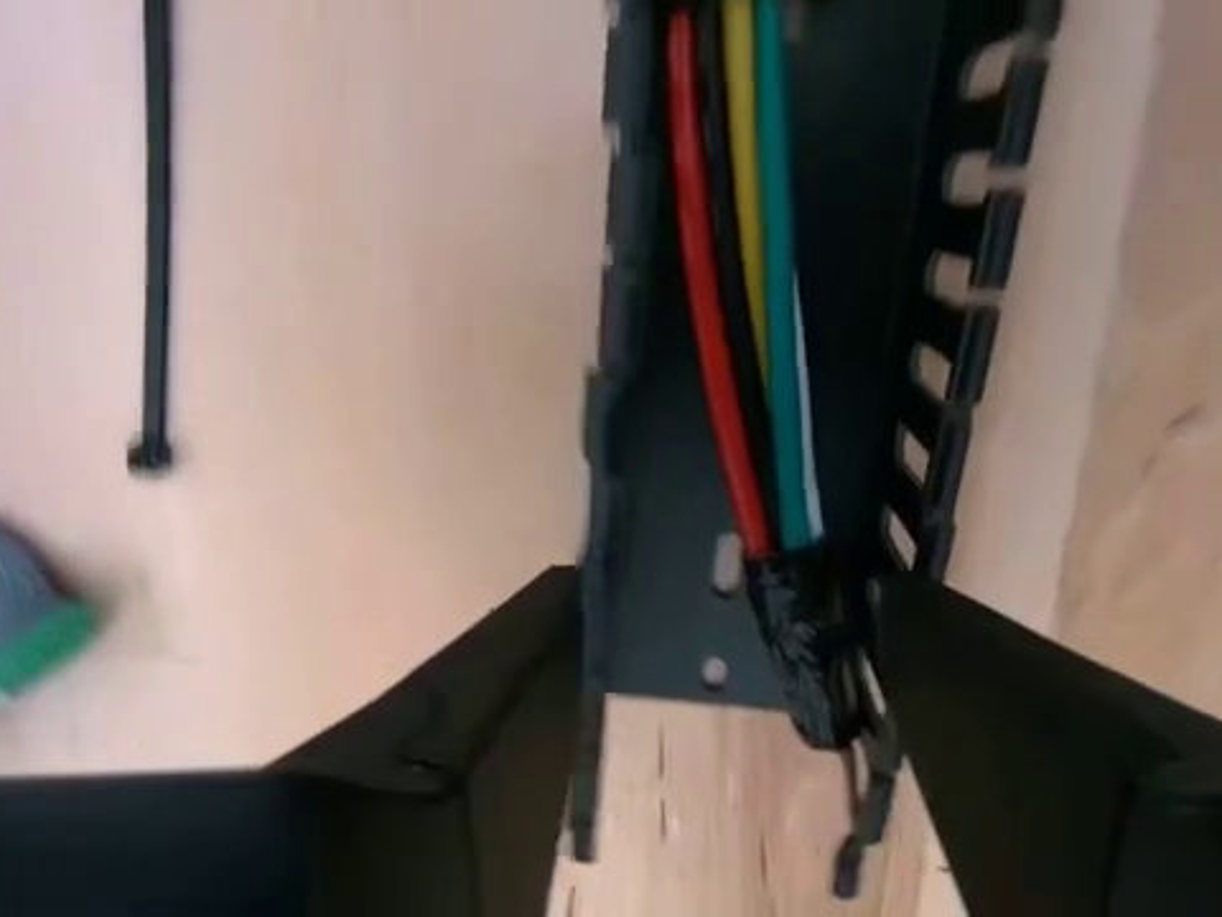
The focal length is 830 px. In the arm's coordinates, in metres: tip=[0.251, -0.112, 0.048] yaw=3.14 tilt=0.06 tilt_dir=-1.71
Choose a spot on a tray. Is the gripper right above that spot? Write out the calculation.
Tray: at (663, 551)
Spot straight below the gripper: (718, 505)
Error right in the image ≈ -0.010 m
Error up in the image ≈ -0.009 m
Image right, in the arm's axes = (cos(yaw), sin(yaw)) = (cos(3.14), sin(3.14)) = (-1.000, 0.002)
Image up, in the arm's axes = (-sin(yaw), cos(yaw)) = (-0.002, -1.000)
Move = error right × image right + error up × image up = -0.010 × (-1.000, 0.002) + (-0.009) × (-0.002, -1.000) = (0.010, 0.009) m
Goal = tip + move = (0.251, -0.112) + (0.010, 0.009) = (0.261, -0.103) m
Length of the move = √(0.010² + 0.009²) = 0.013 m
Lined up (within 0.02 m)? 0.013 < 0.02, so yes
